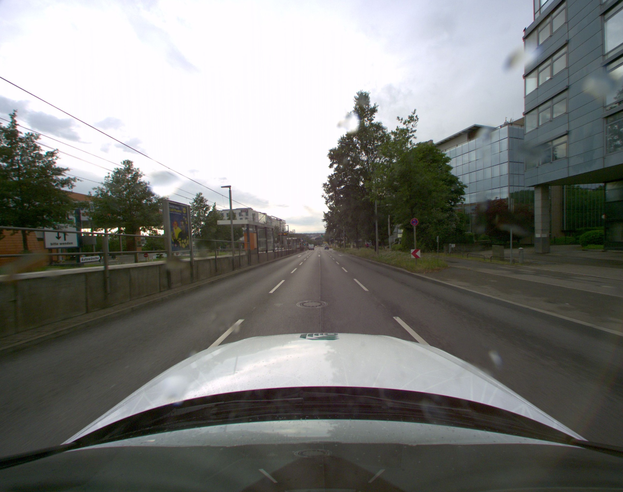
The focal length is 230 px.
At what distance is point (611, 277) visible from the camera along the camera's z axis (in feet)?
31.0

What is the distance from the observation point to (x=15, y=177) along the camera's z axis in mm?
19430

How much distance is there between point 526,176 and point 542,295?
21791 millimetres

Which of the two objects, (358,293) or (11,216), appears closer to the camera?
(358,293)

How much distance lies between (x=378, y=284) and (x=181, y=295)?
23.2 feet

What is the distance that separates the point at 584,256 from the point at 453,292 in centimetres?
1856

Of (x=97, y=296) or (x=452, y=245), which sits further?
(x=452, y=245)

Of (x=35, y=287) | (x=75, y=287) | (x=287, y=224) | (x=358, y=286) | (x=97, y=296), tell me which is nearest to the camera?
(x=35, y=287)

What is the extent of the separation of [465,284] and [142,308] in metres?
10.3

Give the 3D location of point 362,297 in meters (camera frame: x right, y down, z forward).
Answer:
(1.40, 1.56, 7.02)

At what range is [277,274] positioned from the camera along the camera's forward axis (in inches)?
517

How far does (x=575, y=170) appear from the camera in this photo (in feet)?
57.5

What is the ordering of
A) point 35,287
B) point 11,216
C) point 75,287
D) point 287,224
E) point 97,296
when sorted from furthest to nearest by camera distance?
point 287,224 > point 11,216 > point 97,296 > point 75,287 > point 35,287

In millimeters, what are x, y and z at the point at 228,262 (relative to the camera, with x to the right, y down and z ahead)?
(-5102, 1064, 13687)

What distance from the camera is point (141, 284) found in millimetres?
6978

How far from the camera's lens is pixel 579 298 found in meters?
6.14

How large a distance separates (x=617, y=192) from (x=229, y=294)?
3208 centimetres

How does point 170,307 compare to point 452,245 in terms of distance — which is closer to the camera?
point 170,307

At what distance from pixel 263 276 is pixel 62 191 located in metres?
24.3

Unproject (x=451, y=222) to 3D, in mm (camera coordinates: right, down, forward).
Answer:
(15197, -2460, 26096)

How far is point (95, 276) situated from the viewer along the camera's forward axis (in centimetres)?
553

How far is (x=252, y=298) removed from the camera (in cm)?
709

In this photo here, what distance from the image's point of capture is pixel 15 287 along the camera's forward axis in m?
4.08
